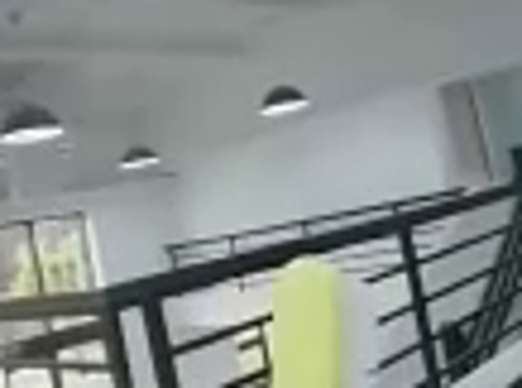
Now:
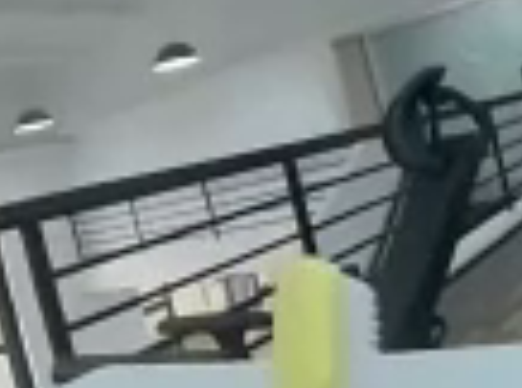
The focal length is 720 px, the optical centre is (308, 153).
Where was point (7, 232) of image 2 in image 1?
[122, 309]
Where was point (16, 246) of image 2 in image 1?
[134, 319]
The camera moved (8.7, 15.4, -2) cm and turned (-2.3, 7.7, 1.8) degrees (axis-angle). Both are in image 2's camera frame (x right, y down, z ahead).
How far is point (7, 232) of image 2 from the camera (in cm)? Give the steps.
Match in image 1: (122, 309)
Lens distortion: too large to triangulate
Estimated depth ~ 190.5 cm
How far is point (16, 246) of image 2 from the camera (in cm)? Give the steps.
Match in image 1: (134, 319)
Lens distortion: too large to triangulate
Estimated depth ~ 193.6 cm
